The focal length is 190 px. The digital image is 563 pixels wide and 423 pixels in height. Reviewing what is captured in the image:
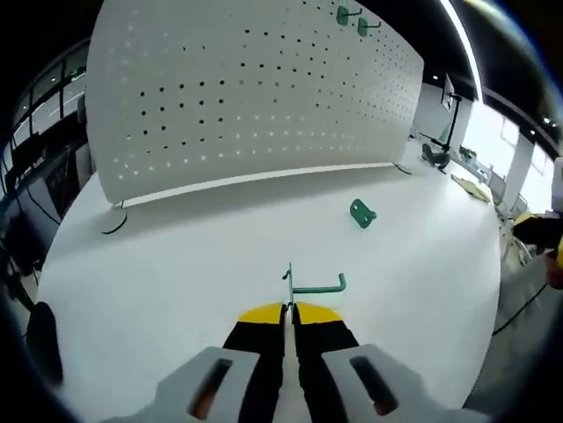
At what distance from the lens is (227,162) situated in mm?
258

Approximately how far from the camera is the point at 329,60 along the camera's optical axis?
0.215 m

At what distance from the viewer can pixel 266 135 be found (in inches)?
10.25

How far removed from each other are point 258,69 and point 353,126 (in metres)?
0.220

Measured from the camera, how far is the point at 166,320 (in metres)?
0.109

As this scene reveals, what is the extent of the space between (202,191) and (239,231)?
10.5cm

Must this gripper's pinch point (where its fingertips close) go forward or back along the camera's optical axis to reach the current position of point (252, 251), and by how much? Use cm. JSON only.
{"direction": "forward", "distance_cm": 5.7}

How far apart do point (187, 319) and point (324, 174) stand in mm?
317

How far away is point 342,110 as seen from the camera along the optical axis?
29.1 cm

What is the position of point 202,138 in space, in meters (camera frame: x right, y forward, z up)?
(-0.112, 0.218, 0.104)

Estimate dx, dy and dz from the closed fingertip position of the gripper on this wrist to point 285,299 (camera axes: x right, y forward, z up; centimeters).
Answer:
(0.2, 1.9, -1.8)

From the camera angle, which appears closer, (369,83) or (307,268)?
(307,268)

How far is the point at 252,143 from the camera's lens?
0.847 feet

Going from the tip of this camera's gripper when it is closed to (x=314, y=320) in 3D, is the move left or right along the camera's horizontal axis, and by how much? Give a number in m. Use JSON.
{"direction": "right", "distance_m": 0.017}

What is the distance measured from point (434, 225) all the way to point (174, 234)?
1.318 ft

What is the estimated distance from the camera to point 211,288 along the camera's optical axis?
142mm

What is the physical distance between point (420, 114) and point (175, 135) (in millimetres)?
5616

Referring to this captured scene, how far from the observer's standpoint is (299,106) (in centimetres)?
25.2

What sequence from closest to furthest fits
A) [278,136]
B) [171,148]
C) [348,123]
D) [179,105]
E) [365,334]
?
1. [365,334]
2. [179,105]
3. [171,148]
4. [278,136]
5. [348,123]

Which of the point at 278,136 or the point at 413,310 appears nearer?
the point at 413,310

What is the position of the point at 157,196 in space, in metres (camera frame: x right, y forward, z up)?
(-0.191, 0.227, 0.028)

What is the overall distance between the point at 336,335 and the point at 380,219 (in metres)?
0.222

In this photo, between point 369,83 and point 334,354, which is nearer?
point 334,354

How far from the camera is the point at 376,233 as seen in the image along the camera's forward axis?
223 mm

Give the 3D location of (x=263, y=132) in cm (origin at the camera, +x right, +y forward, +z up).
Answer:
(-3.3, 25.5, 12.3)

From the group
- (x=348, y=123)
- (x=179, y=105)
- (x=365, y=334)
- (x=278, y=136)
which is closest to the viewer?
(x=365, y=334)

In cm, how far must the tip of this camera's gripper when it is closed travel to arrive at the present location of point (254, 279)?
4.0
